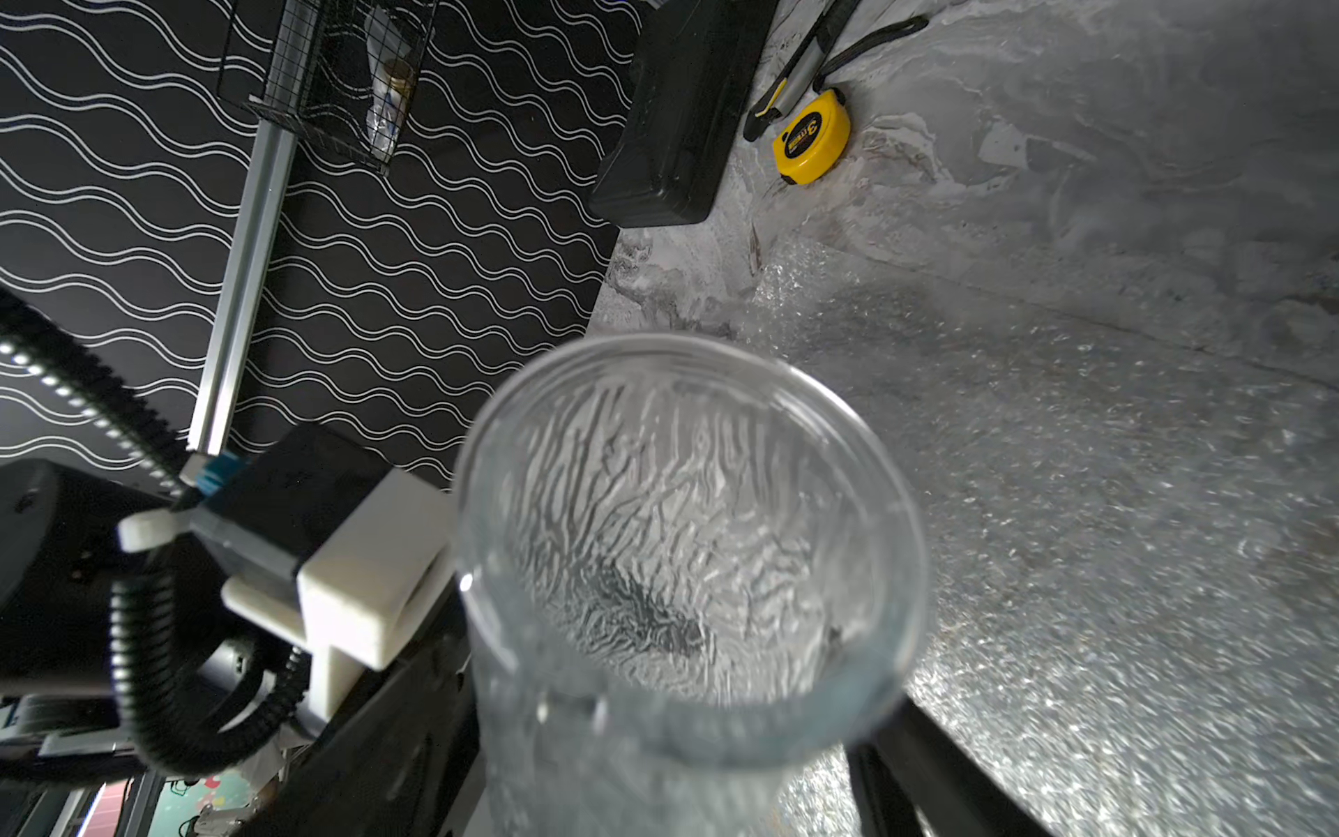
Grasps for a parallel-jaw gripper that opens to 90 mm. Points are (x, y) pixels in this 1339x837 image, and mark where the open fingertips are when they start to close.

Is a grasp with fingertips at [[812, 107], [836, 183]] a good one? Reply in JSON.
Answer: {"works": true}

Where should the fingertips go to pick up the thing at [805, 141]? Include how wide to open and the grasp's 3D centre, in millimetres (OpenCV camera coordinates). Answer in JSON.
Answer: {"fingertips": [[781, 184], [863, 107]], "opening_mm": 78, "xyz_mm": [136, -199, 379]}

